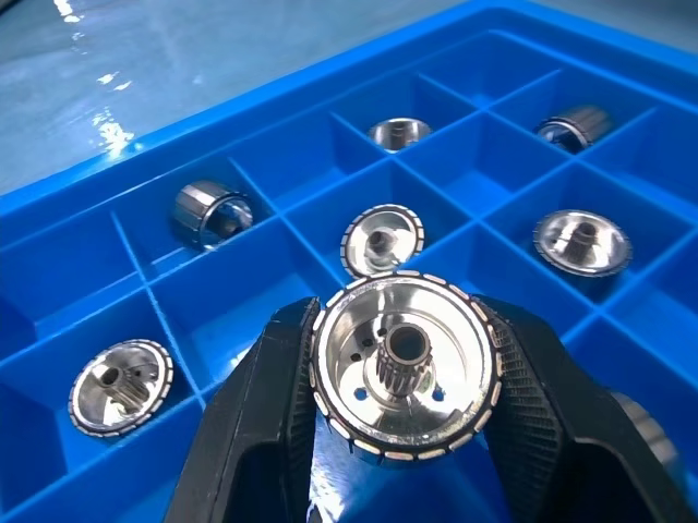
What's the range from the camera to the metal roller seen at x=404, y=369?
(a) 15.0 cm (b) 7.5 cm (c) 30.1 cm (d) 3.7 cm
=> (b) 7.5 cm
Give me the range from the camera to the spot at x=529, y=145.
(a) 53.3 cm (b) 18.3 cm (c) 26.2 cm (d) 37.3 cm
=> (b) 18.3 cm
is the spot at x=316, y=387 further away than 17 cm from cam
(a) No (b) Yes
=> (a) No
The spot at x=375, y=392 or the spot at x=225, y=27, which one's closer?
(a) the spot at x=225, y=27 (b) the spot at x=375, y=392
=> (b) the spot at x=375, y=392
depth of the spot at x=207, y=380
(a) 15.1 cm (b) 7.1 cm (c) 32.2 cm
=> (a) 15.1 cm
Which of the spot at x=481, y=343 and the spot at x=562, y=193 is the camera farther from?
(a) the spot at x=481, y=343 (b) the spot at x=562, y=193
=> (b) the spot at x=562, y=193
